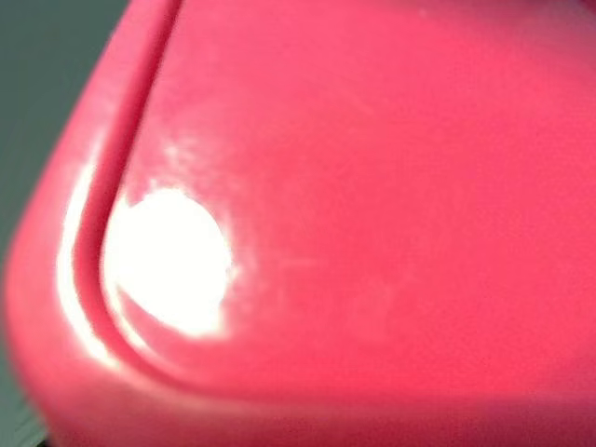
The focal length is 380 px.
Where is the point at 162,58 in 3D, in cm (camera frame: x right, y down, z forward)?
(-1.9, -2.3, 5.3)

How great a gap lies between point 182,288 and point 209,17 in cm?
5.6

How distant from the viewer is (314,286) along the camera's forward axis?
43mm

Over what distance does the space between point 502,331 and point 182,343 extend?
0.06 m

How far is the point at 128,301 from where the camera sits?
0.275 ft

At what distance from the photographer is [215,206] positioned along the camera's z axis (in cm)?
4.4

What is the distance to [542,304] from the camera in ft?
0.14

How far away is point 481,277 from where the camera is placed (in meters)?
0.04

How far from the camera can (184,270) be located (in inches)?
3.40

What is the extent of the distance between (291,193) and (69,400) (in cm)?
6.6

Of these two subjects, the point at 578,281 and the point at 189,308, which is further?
the point at 189,308

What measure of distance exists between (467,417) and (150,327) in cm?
6.6

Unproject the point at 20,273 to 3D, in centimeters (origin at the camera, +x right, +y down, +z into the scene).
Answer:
(-3.5, 0.7, 4.7)

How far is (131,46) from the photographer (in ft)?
0.17

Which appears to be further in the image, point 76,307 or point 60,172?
point 76,307

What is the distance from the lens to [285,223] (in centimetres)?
4.4

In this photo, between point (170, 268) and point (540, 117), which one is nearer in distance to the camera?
point (540, 117)

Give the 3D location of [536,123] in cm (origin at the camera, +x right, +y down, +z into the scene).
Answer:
(3.3, -1.3, 5.2)

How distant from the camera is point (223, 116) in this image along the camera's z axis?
0.05 metres

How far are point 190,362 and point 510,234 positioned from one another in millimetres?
66

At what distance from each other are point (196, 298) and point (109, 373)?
2.2cm
